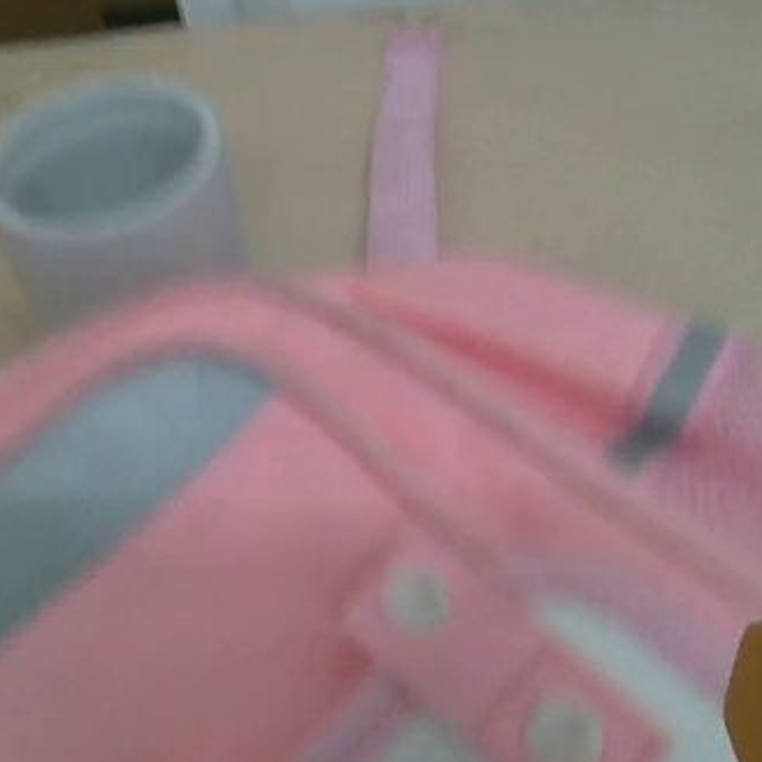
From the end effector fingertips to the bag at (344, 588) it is 87 mm.
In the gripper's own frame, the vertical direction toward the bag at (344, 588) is down.
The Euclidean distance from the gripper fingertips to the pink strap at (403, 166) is 288 mm.
